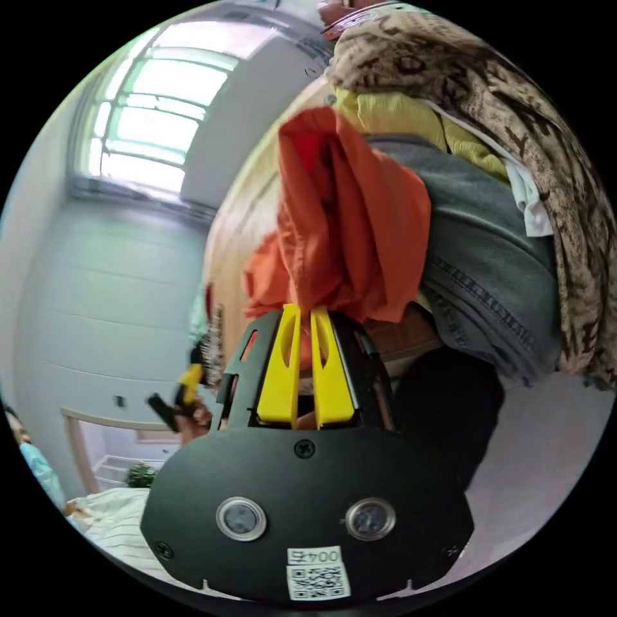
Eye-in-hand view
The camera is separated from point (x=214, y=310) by 99 centimetres.
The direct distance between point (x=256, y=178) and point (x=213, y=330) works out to 85 centimetres.
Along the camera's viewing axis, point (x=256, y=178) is 79 centimetres out.
